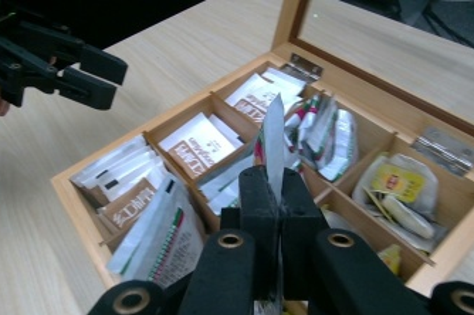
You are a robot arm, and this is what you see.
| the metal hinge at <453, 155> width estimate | 2.0 cm. |
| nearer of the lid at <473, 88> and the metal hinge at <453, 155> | The metal hinge. |
